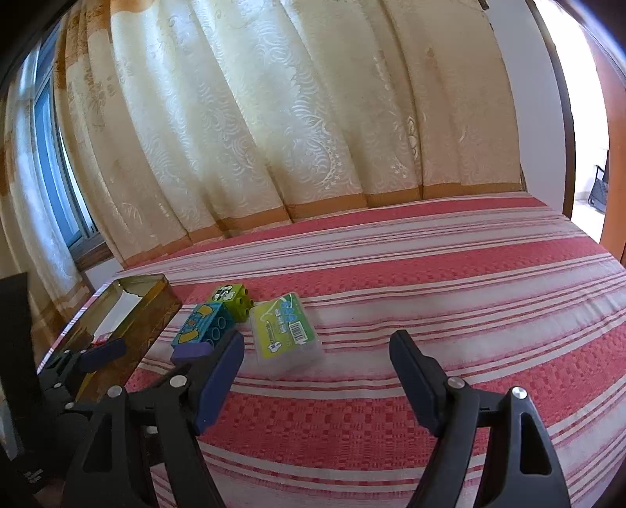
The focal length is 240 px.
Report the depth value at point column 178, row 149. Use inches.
15.7
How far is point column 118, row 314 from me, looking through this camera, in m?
0.322
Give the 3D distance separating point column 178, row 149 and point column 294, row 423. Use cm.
52.1
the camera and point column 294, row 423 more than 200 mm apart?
Nope.
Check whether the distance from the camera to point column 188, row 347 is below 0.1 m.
Nope.
